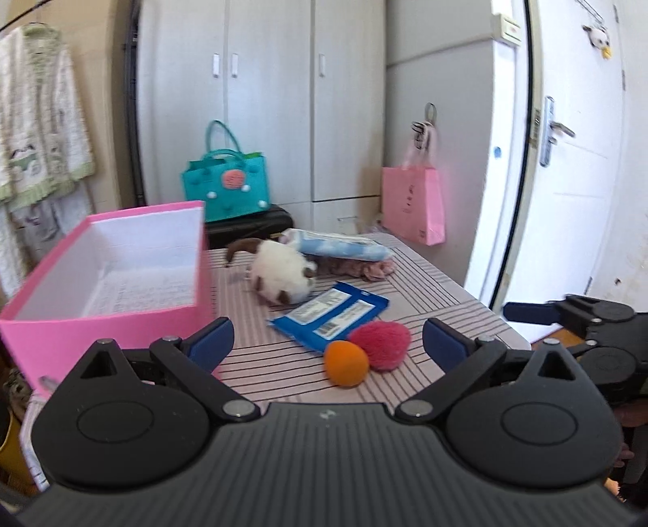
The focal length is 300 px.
Looking at the picture, what's the actual width of the orange sponge at column 345, row 359 in cm? Leave out the unit.

4.2

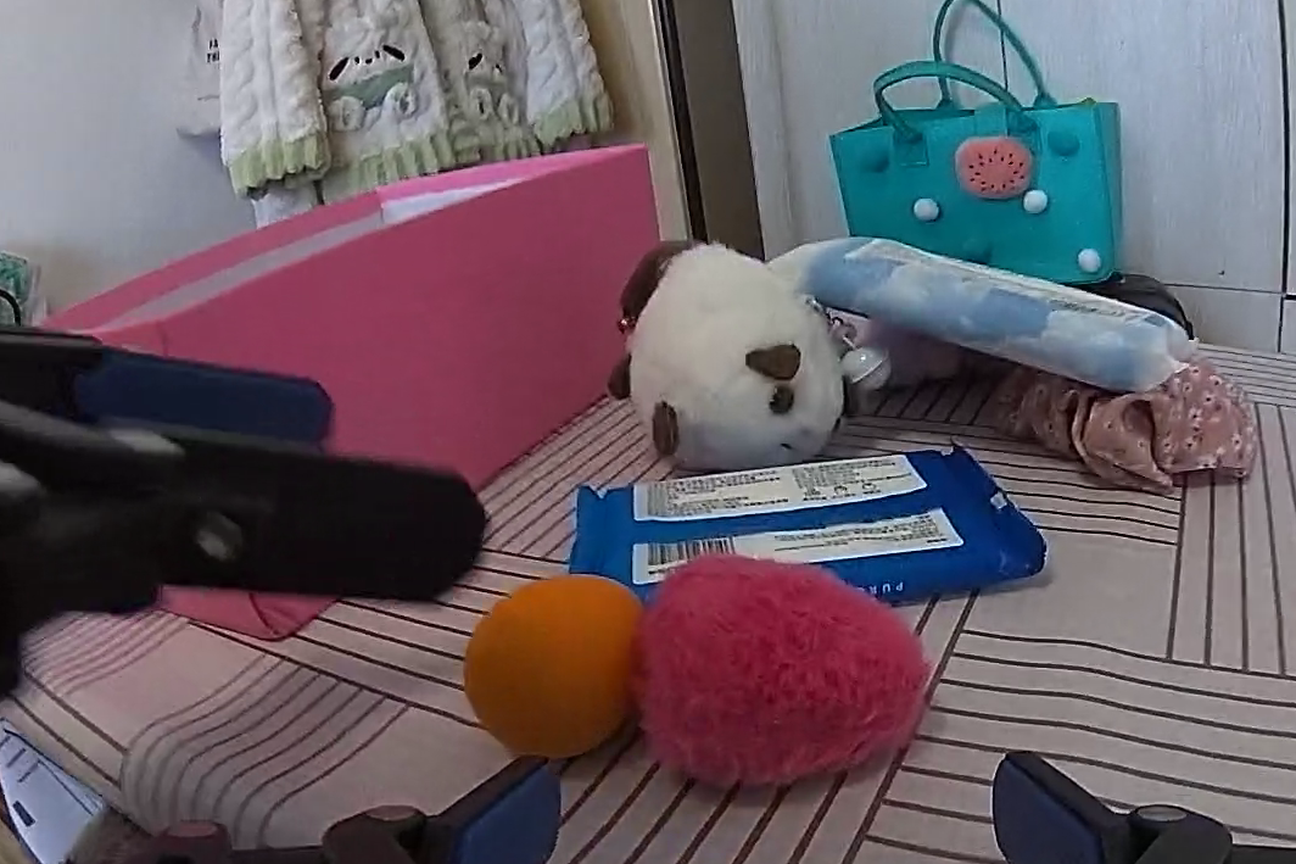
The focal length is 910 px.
Looking at the picture, what's the actual width of the pink fluffy ball at column 767, row 670 in cm? Leave out the unit.

6.2

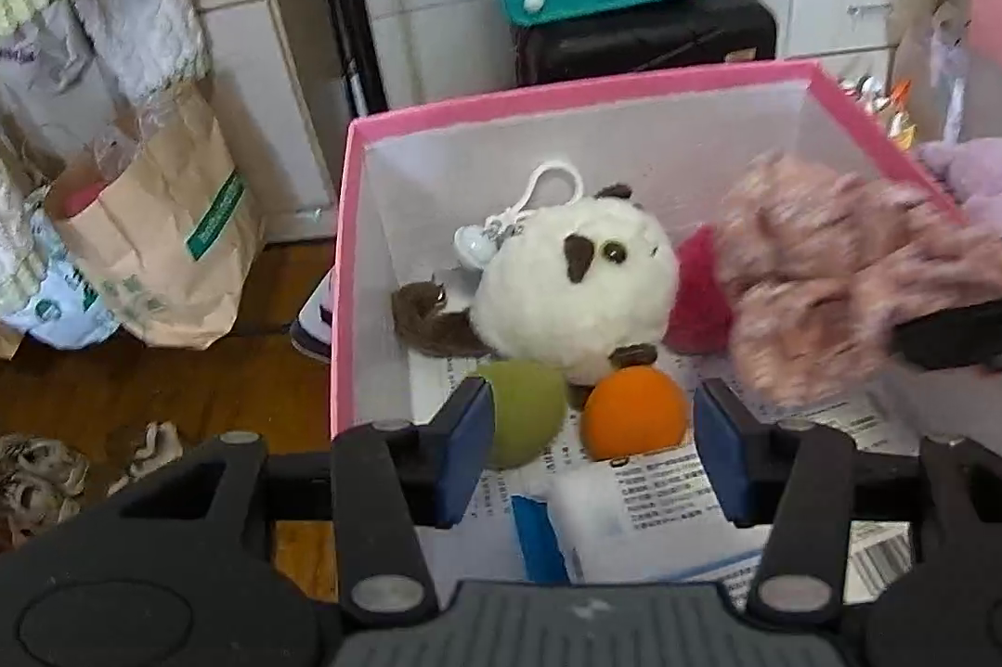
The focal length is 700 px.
Looking at the picture, what's the actual width of the white panda plush at column 580, row 290 in cm? Leave out the unit.

7.6

